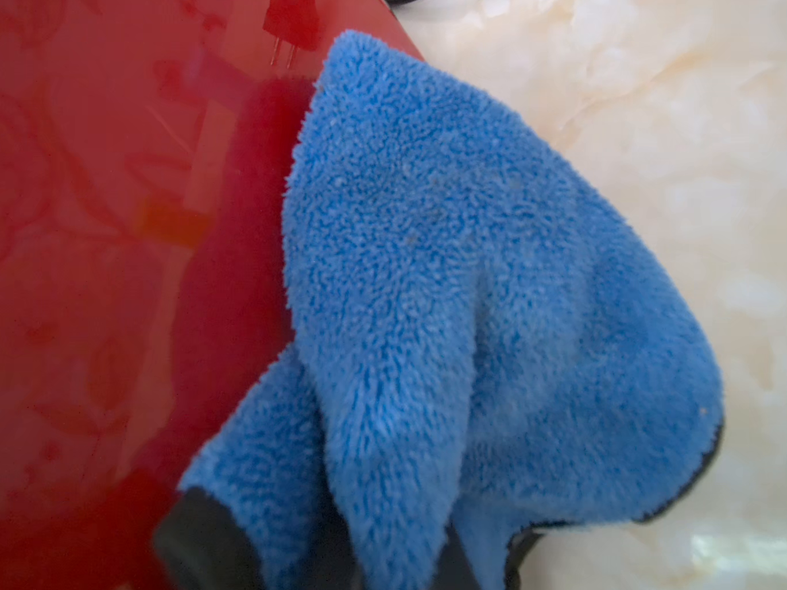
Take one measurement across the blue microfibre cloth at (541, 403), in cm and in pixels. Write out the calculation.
Real span ≈ 9.0 cm
Edges: (292, 318), (702, 459)
Apparent span = √((702 − 292)² + (459 − 318)²) = 434 px
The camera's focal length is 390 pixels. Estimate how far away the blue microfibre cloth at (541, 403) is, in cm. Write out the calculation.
Distance from the camera = focal length × real span ÷ apparent span = 390 × 9.0 ÷ 434 = 8.1 cm
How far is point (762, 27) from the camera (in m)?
0.14
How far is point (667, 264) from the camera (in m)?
0.14
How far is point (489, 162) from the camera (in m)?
0.08
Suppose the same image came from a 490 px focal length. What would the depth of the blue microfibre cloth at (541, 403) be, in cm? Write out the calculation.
Distance from the camera = focal length × real span ÷ apparent span = 490 × 9.0 ÷ 434 = 10.2 cm
